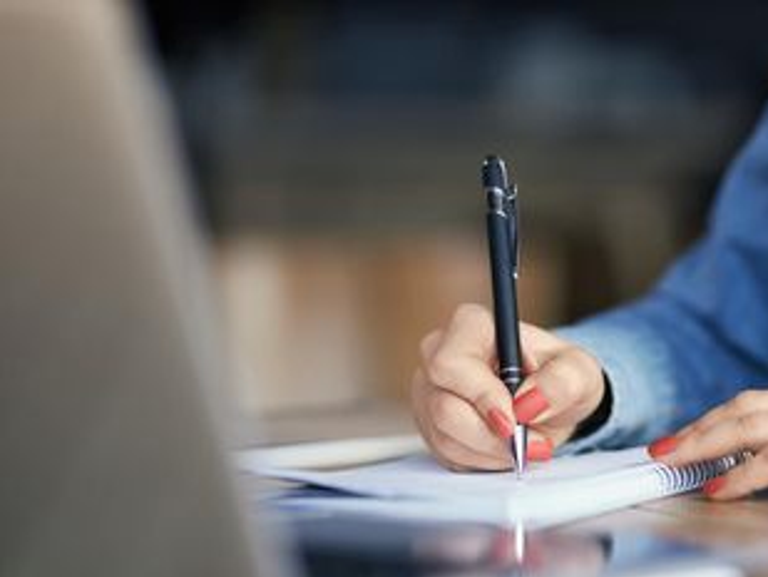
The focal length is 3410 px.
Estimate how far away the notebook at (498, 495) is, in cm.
111.9
